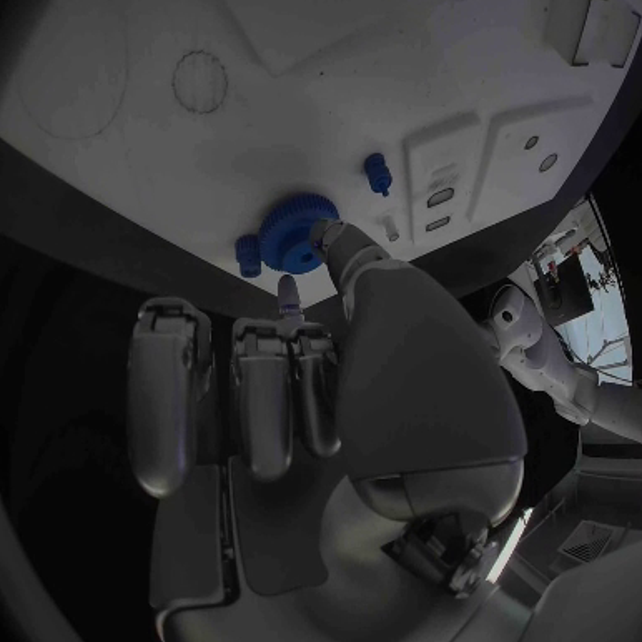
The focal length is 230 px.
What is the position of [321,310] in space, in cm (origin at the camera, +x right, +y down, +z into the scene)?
(0.1, -1.4, 36.2)

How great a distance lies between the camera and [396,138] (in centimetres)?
10.8

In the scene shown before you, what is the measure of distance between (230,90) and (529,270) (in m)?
1.932

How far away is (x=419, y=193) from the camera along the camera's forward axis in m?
0.144

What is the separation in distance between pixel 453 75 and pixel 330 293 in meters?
0.244

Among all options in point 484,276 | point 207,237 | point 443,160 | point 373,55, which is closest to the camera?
point 373,55

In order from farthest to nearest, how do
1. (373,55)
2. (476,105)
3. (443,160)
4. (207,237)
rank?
1. (207,237)
2. (443,160)
3. (476,105)
4. (373,55)

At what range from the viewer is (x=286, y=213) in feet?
0.434

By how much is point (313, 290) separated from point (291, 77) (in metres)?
0.212

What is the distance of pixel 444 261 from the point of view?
0.301 metres

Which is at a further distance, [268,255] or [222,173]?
[268,255]

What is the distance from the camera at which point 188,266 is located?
17.6 centimetres

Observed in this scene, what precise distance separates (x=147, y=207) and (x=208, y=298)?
0.139 m

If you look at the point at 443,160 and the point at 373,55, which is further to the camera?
the point at 443,160

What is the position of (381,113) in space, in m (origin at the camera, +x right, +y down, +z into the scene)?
(0.030, -0.086, 0.093)

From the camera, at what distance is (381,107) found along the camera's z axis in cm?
8.9

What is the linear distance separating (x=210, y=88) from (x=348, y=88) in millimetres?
61

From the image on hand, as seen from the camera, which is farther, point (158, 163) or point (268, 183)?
point (268, 183)

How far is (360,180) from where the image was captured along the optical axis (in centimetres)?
13.5

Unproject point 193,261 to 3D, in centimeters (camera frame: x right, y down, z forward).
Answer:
(-10.9, -3.8, 17.1)

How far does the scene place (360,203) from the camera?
0.155 metres

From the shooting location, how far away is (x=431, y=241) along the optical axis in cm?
22.5

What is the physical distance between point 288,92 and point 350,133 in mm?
40
